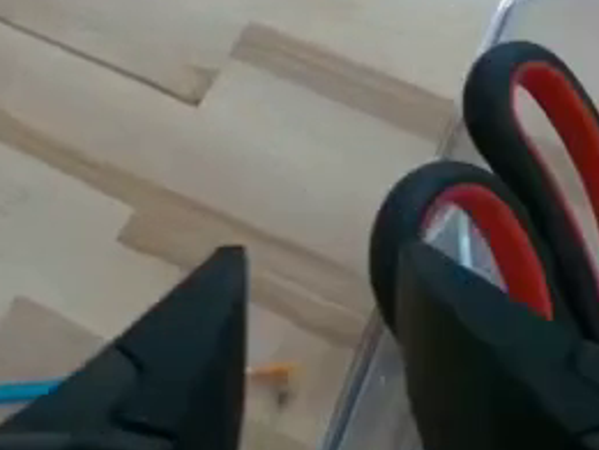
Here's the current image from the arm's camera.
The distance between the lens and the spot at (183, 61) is 282 mm.
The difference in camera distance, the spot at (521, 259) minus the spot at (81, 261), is -104 mm.
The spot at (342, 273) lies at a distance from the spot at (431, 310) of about 162 mm.
